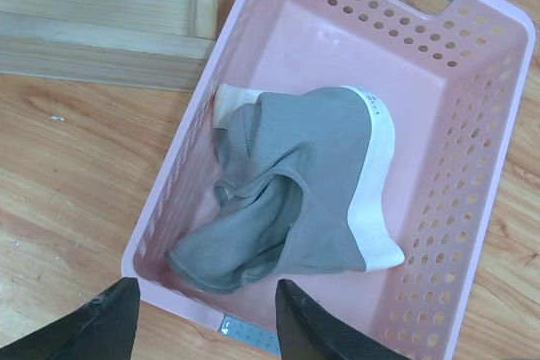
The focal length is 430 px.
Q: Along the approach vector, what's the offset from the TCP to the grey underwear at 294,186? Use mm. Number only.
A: 126
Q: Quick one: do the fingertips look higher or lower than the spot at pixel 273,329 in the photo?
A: higher
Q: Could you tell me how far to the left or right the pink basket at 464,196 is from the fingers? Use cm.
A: right: 17.8
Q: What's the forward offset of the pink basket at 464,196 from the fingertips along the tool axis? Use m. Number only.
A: 0.138
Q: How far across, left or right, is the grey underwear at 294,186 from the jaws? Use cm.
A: right: 5.2
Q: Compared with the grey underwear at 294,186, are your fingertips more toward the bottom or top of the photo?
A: bottom
